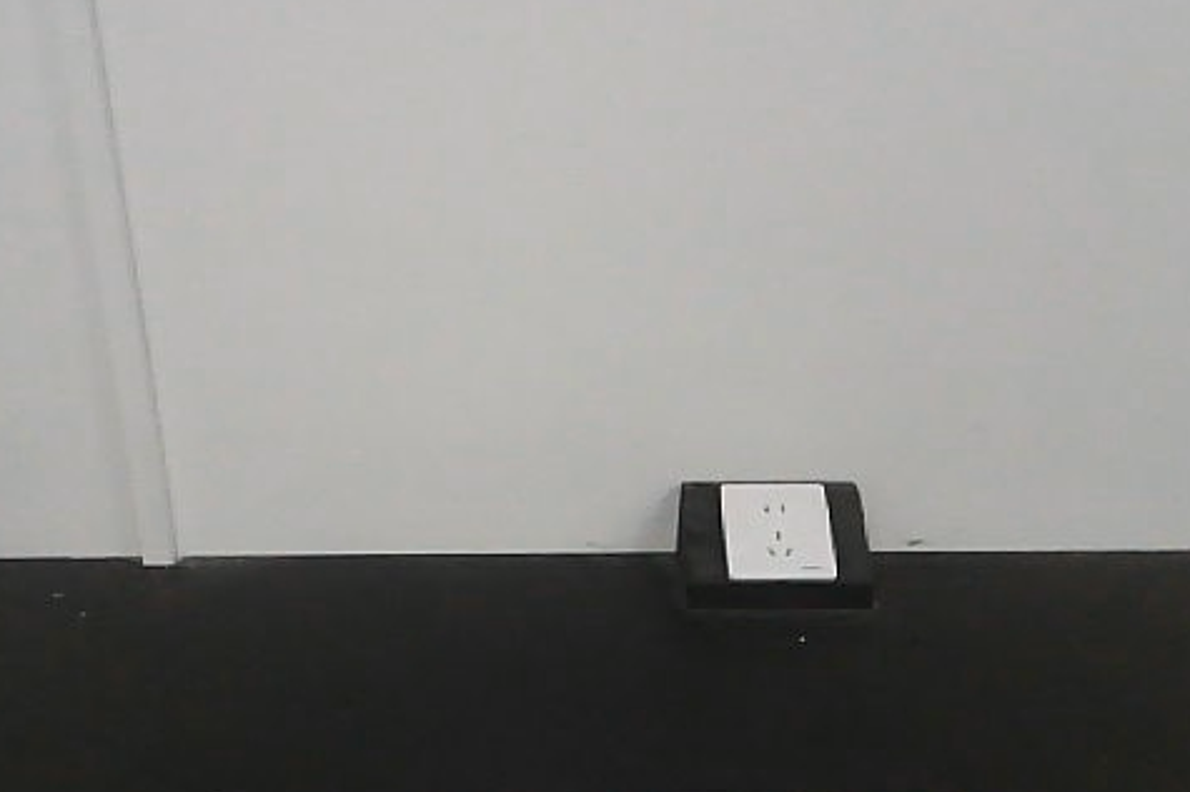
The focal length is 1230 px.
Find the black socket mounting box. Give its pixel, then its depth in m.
(745, 547), 0.970 m
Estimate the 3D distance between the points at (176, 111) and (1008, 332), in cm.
65.9
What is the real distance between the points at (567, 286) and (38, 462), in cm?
46.1
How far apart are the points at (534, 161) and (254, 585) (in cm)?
41.3
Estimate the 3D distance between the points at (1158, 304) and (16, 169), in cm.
88.2
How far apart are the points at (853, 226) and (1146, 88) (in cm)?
23.0
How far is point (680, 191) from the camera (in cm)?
92.5
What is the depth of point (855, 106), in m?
0.903
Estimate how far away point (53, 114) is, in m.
0.899
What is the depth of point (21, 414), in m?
1.003
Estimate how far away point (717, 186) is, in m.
0.922
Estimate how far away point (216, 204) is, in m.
0.924
